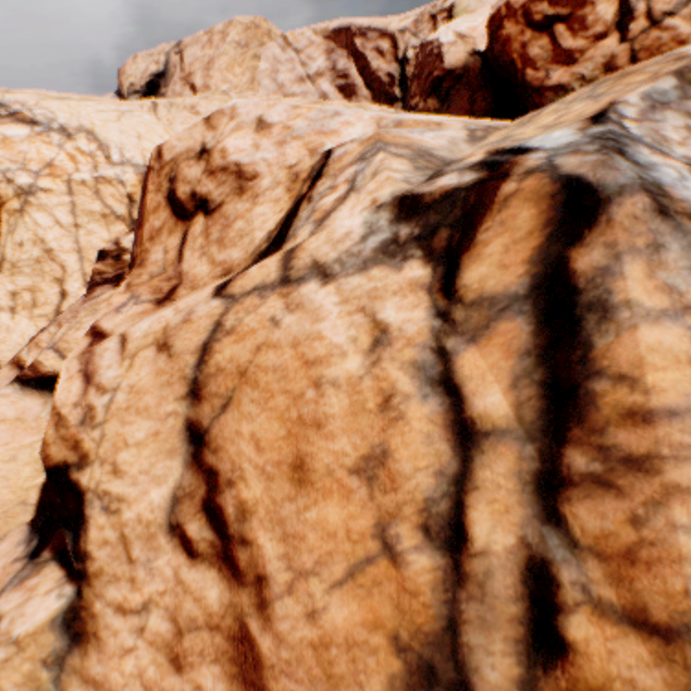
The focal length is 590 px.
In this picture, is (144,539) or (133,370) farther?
(133,370)

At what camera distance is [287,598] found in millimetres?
4922

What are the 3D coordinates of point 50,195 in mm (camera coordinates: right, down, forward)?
(-10261, -5214, 19705)

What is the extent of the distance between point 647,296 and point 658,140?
5.77 feet

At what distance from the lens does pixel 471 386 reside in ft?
15.1

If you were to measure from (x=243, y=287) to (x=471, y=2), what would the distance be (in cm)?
6393

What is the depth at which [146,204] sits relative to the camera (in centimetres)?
942

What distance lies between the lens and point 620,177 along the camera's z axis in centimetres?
422

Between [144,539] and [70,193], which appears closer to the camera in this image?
[144,539]

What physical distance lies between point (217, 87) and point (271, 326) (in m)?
76.7

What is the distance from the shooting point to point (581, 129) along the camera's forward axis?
16.9 feet

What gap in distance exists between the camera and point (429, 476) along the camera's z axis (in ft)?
14.7

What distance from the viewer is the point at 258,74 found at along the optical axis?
240ft

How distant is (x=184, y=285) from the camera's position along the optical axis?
783cm

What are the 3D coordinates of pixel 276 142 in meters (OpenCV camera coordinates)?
(-0.98, -2.85, 8.10)

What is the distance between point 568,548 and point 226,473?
119 inches

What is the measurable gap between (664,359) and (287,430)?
9.72ft

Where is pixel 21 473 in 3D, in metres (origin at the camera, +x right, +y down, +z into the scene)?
(-5.18, 2.02, 9.18)

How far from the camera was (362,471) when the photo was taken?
4.72 m

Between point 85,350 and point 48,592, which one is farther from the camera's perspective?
point 85,350

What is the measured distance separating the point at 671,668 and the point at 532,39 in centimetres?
4877

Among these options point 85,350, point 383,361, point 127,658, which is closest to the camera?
point 383,361

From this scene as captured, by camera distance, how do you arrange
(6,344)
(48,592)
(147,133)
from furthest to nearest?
1. (147,133)
2. (6,344)
3. (48,592)
